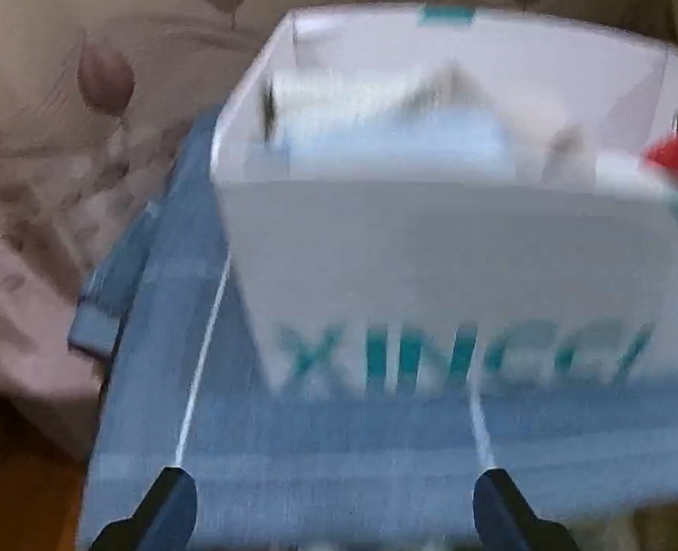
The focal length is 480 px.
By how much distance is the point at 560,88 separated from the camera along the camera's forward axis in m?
0.320

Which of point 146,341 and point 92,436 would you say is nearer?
point 146,341

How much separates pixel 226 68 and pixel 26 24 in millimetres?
224

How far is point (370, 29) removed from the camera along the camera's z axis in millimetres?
304

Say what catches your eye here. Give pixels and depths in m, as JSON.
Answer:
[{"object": "blue checked cloth", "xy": [341, 461], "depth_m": 0.176}, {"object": "white cardboard box", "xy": [498, 272], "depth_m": 0.155}]

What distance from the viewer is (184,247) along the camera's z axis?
0.289 metres

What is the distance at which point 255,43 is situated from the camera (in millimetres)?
465

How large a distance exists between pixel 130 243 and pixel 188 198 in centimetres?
18.2

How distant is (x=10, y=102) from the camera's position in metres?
0.371

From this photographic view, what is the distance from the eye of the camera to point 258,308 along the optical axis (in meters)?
0.173

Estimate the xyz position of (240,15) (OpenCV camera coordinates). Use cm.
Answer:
(-10.0, -27.4, 43.8)

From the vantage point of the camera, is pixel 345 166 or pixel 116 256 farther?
pixel 116 256

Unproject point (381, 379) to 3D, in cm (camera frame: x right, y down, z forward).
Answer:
(1.8, 4.4, 20.1)

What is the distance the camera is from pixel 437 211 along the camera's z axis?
0.455 feet

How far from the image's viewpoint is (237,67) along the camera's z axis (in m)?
0.483

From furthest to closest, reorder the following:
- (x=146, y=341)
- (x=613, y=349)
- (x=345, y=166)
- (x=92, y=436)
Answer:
(x=92, y=436) > (x=146, y=341) > (x=613, y=349) > (x=345, y=166)

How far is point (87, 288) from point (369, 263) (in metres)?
0.412

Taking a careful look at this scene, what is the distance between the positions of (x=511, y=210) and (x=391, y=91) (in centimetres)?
8.4
